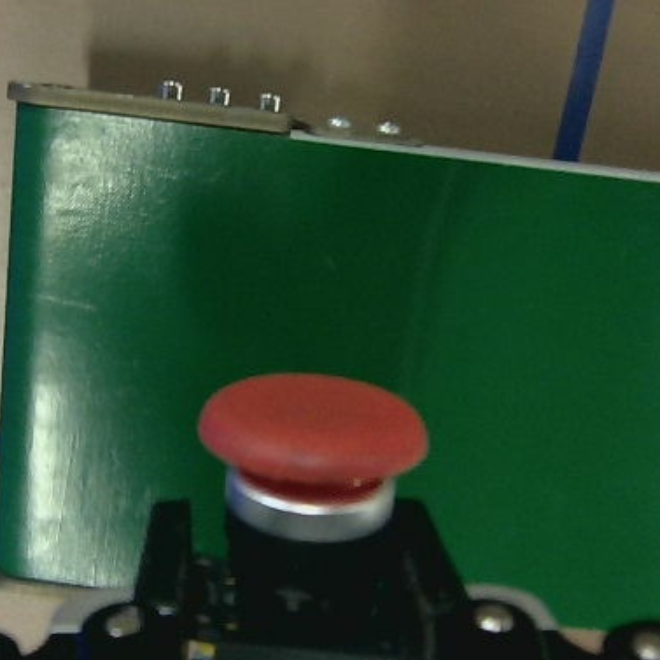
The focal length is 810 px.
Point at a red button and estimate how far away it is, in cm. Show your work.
Position in the image: (326, 431)
Edges: (200, 418), (428, 442)
Size in pixels = sqrt((428 - 200)^2 + (442 - 418)^2) = 229 px
Real size ≈ 4.2 cm
Distance from the camera = focal length * real size / size in pixels = 810 * 4.2 / 229 = 14.9 cm
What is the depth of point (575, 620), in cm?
27.1
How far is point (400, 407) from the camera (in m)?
0.156
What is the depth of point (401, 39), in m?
0.296
